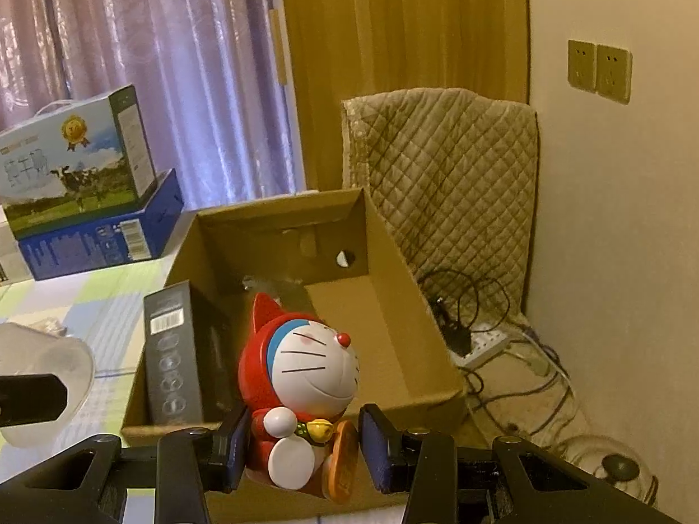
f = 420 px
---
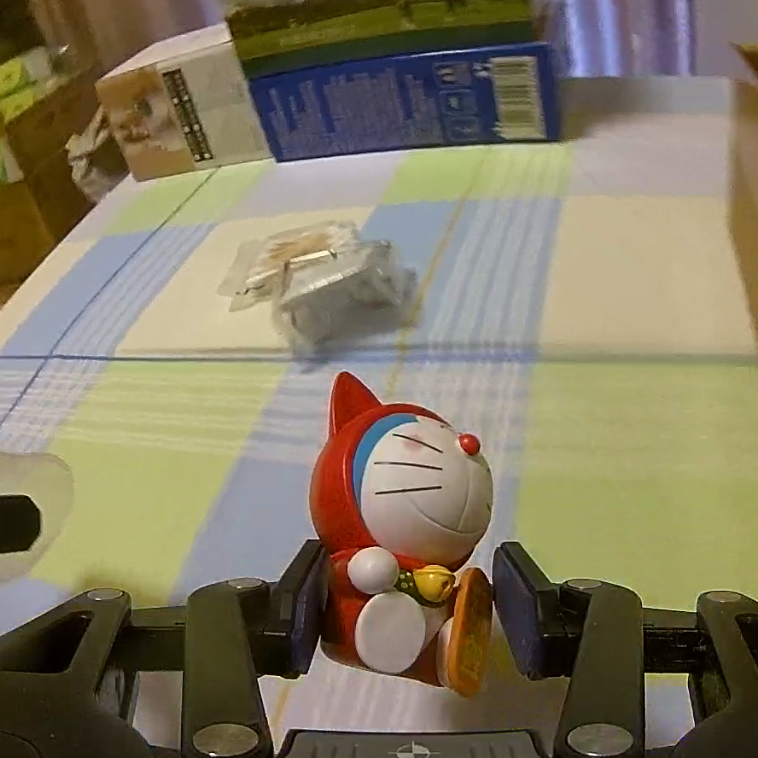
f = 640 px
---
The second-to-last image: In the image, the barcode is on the left.
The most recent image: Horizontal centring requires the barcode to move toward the left.
